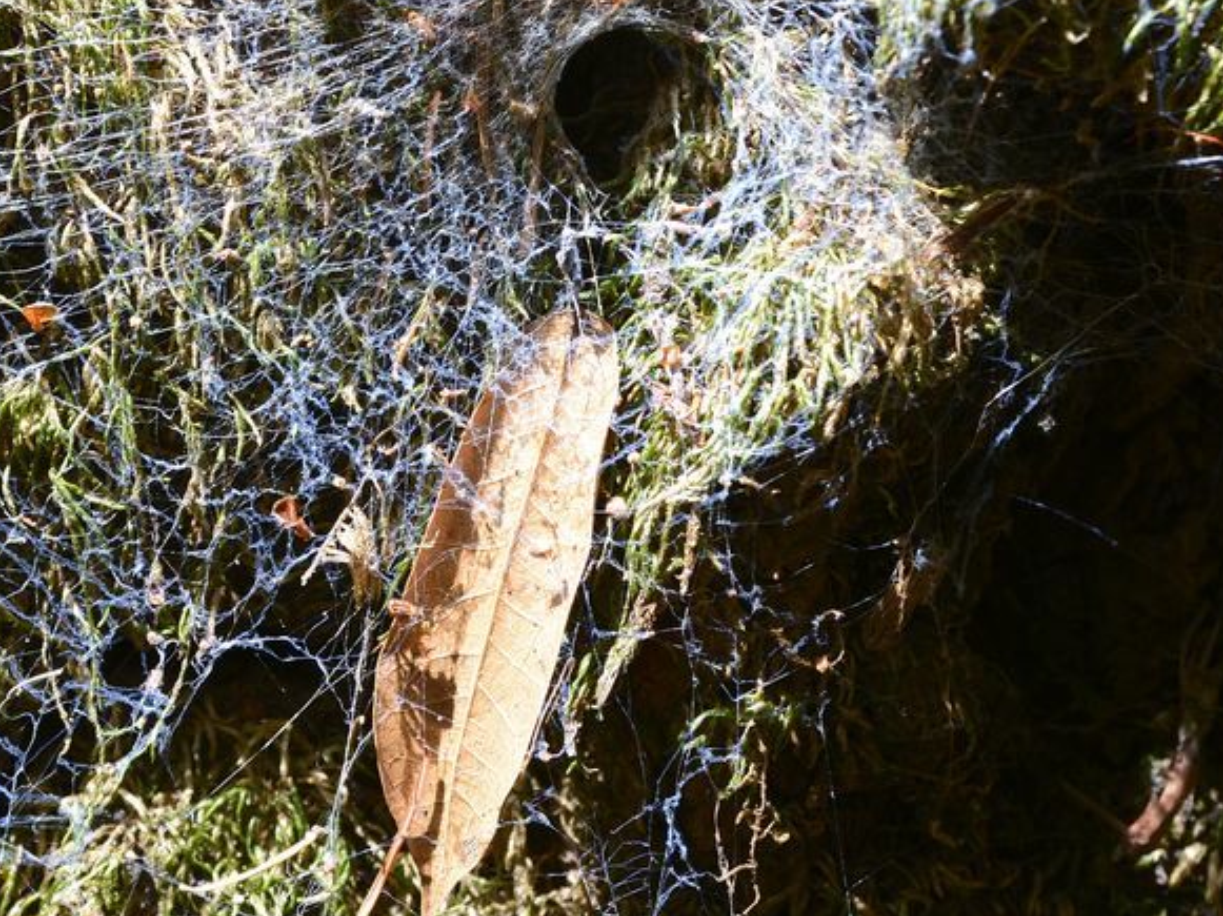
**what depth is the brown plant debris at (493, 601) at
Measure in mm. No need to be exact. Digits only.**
261

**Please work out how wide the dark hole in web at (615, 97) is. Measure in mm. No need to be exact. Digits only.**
17

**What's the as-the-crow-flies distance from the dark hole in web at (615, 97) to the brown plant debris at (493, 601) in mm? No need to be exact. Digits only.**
55

